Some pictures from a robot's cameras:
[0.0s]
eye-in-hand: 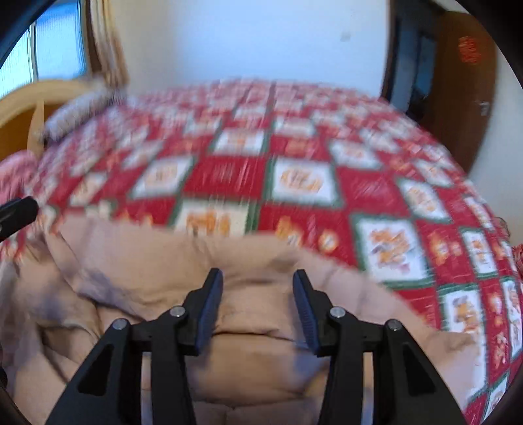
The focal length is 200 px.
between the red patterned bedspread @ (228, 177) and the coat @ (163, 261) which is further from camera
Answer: red patterned bedspread
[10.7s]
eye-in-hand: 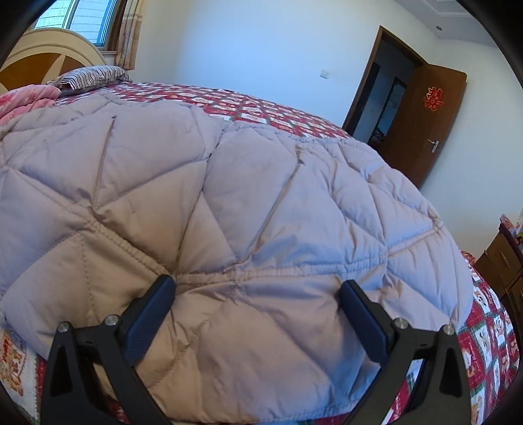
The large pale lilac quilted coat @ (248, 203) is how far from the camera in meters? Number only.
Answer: 0.122
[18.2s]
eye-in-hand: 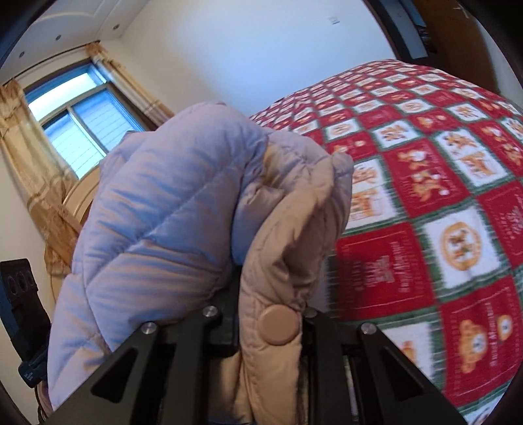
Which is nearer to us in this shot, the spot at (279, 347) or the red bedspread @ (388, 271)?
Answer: spot at (279, 347)
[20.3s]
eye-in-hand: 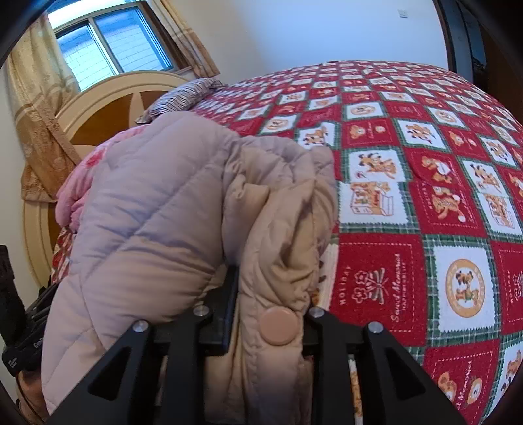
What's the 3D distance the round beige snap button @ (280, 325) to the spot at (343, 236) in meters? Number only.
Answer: 0.133
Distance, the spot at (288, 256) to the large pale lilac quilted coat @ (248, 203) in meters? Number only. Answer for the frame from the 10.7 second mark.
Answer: 0.041
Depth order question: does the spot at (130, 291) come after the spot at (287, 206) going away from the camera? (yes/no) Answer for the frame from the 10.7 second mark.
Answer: no
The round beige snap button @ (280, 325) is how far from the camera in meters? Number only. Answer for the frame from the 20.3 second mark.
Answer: 0.069
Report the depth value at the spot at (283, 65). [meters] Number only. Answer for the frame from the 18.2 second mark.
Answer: 1.530
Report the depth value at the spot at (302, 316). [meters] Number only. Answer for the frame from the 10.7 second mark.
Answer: 0.092
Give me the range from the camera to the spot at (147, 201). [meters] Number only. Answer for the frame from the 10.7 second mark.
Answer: 0.108
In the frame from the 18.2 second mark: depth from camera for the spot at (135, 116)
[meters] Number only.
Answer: 1.592
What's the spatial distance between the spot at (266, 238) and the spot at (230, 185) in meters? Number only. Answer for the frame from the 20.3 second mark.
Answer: 0.037
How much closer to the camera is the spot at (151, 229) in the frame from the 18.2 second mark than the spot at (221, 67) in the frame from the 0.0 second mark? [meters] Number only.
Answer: 1.318
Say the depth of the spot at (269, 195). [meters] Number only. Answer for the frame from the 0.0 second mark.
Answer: 0.226
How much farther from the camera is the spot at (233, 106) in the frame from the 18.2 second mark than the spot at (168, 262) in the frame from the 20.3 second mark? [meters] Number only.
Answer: 1.826
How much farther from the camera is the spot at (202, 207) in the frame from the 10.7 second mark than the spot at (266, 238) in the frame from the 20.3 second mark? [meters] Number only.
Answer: 0.038
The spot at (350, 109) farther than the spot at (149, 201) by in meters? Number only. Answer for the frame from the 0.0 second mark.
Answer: 0.273
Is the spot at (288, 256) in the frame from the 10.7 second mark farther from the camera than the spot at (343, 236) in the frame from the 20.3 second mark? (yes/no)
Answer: no
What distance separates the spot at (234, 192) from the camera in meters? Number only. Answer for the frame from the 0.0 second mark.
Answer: 0.230
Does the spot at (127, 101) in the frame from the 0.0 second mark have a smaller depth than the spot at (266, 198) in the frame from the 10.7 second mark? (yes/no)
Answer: no
